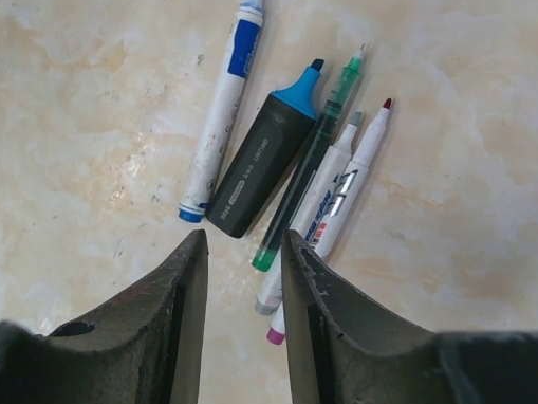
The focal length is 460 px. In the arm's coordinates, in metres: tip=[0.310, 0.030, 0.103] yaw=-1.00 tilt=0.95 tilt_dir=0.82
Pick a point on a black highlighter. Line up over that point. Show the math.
Black highlighter: at (285, 116)
Where the gripper would land: (305, 224)
Error right in the image ≈ -0.005 m
Error up in the image ≈ 0.053 m
Image right, in the arm's axes = (cos(yaw), sin(yaw)) = (cos(-1.00), sin(-1.00)) = (0.540, -0.841)
Image up, in the arm's axes = (-sin(yaw), cos(yaw)) = (0.841, 0.540)
Move = error right · image right + error up · image up = -0.005 · (0.540, -0.841) + 0.053 · (0.841, 0.540) = (0.042, 0.033) m
New position = tip + move = (0.310, 0.030) + (0.042, 0.033) = (0.352, 0.063) m
Length of the move = √(0.042² + 0.033²) = 0.053 m
Lined up before moving (within 0.02 m)? 0.053 ≥ 0.02, so no
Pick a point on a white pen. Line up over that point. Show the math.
White pen: at (248, 18)
Where the gripper would land: (305, 224)
Error right in the image ≈ -0.026 m
Error up in the image ≈ 0.104 m
Image right, in the arm's axes = (cos(yaw), sin(yaw)) = (cos(-1.00), sin(-1.00)) = (0.540, -0.841)
Image up, in the arm's axes = (-sin(yaw), cos(yaw)) = (0.841, 0.540)
Move = error right · image right + error up · image up = -0.026 · (0.540, -0.841) + 0.104 · (0.841, 0.540) = (0.073, 0.078) m
New position = tip + move = (0.310, 0.030) + (0.073, 0.078) = (0.383, 0.108) m
Length of the move = √(0.073² + 0.078²) = 0.107 m
Lined up before moving (within 0.02 m)? 0.107 ≥ 0.02, so no
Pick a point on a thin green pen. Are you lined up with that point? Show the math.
Thin green pen: at (323, 131)
Where the gripper would land: (305, 224)
Error right in the image ≈ 0.012 m
Error up in the image ≈ 0.046 m
Image right, in the arm's axes = (cos(yaw), sin(yaw)) = (cos(-1.00), sin(-1.00)) = (0.540, -0.841)
Image up, in the arm's axes = (-sin(yaw), cos(yaw)) = (0.841, 0.540)
Move = error right · image right + error up · image up = 0.012 · (0.540, -0.841) + 0.046 · (0.841, 0.540) = (0.045, 0.015) m
New position = tip + move = (0.310, 0.030) + (0.045, 0.015) = (0.355, 0.045) m
Length of the move = √(0.045² + 0.015²) = 0.047 m
Lined up (within 0.02 m)? 0.047 ≥ 0.02, so no
